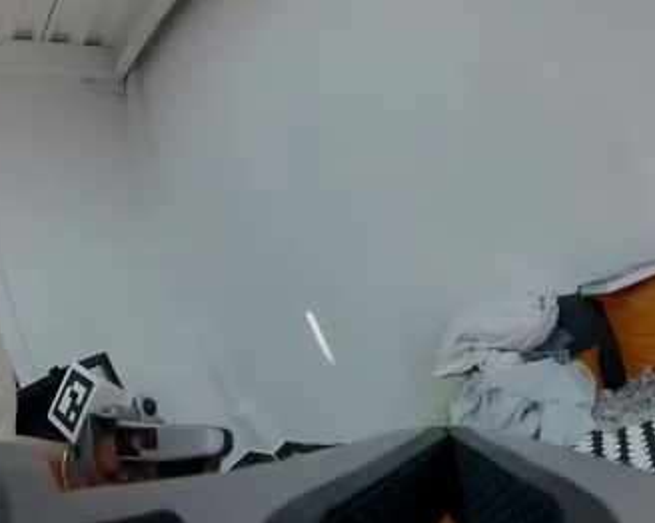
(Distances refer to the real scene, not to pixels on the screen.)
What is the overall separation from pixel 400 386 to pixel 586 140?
1092mm

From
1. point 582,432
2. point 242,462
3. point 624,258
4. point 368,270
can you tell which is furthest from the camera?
point 242,462

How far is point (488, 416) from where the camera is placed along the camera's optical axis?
508 millimetres

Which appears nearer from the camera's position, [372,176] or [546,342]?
[546,342]

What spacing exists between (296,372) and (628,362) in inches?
53.68

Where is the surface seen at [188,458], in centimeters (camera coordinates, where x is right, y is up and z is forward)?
(-12.7, -15.7, 23.6)

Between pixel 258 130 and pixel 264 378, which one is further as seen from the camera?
pixel 264 378

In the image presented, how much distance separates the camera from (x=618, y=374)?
1.641 feet

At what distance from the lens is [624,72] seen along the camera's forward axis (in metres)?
0.474

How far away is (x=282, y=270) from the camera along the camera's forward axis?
1346 mm

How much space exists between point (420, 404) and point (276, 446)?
1119 millimetres

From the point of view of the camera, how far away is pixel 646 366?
0.406m

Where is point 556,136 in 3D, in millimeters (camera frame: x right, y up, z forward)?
(587, 364, 629)

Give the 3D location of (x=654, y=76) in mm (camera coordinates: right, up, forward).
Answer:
(797, 543, 420)

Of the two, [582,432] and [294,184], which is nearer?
[582,432]

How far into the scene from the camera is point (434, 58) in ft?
2.608

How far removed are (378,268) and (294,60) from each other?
85.2 cm

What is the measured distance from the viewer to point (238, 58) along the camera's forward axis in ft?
4.200

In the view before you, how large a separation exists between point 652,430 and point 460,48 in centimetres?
111.8

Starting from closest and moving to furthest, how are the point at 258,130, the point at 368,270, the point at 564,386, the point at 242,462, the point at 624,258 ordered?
the point at 564,386
the point at 624,258
the point at 368,270
the point at 258,130
the point at 242,462

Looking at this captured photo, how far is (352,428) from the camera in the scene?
1.362 meters

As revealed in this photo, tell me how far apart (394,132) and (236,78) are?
0.829 metres

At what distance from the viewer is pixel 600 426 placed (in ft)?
1.326
